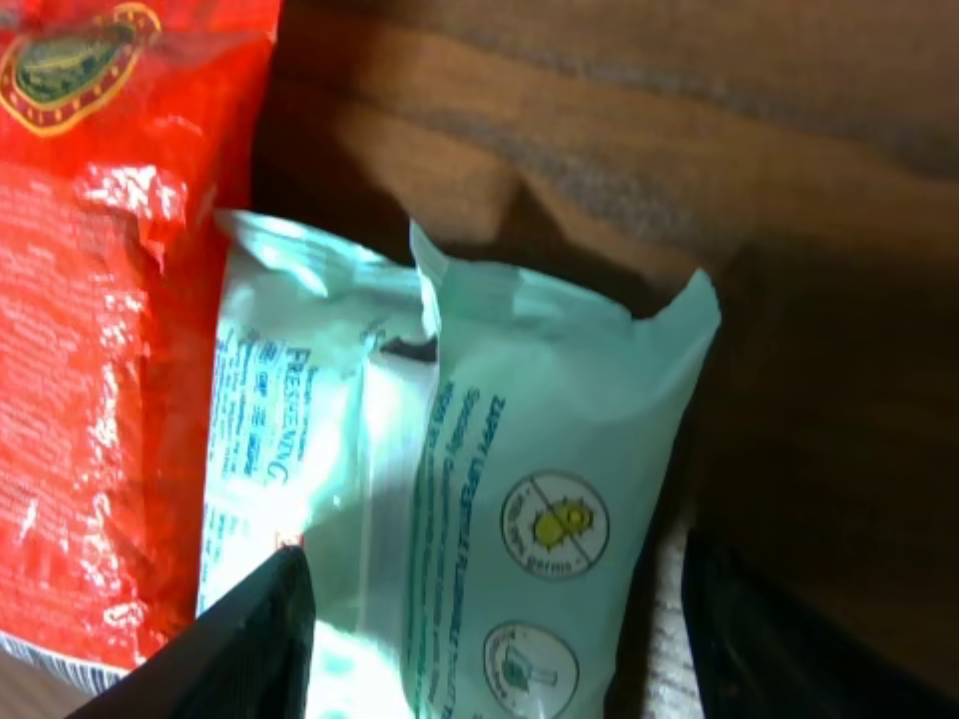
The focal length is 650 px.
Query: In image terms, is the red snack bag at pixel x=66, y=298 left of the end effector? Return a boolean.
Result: true
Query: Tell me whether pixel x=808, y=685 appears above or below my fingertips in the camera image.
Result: below
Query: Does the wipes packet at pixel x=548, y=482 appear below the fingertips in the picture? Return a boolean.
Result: false
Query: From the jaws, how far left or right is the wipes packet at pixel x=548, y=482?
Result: 8 millimeters right
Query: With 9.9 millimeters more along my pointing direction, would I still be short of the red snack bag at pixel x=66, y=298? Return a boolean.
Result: true
